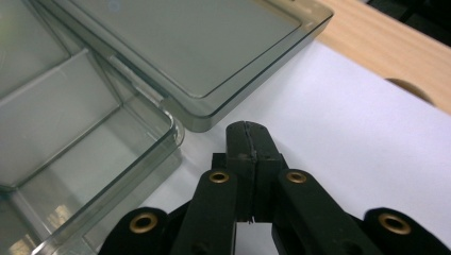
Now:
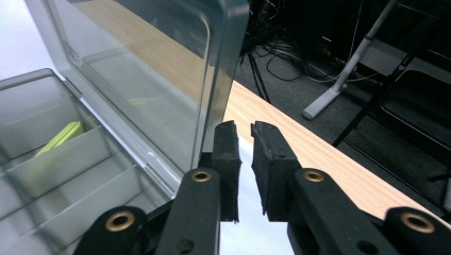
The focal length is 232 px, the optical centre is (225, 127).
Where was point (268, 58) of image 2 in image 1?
out of view
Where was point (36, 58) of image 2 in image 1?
out of view
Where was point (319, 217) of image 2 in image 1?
on the gripper
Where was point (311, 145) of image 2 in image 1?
[374, 27]
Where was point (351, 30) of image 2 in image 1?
out of view
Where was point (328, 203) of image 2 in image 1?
on the gripper
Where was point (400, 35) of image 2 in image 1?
out of view
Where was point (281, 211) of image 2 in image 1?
on the gripper
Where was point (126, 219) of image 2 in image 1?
on the gripper
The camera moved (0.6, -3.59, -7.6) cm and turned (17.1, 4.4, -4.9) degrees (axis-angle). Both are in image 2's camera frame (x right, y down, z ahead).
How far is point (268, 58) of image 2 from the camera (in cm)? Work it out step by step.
In image 1: out of view, so can't triangulate
Depth by eye: about 166.9 cm
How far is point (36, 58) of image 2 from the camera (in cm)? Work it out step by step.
In image 1: out of view, so can't triangulate
Depth by eye: about 28.8 cm
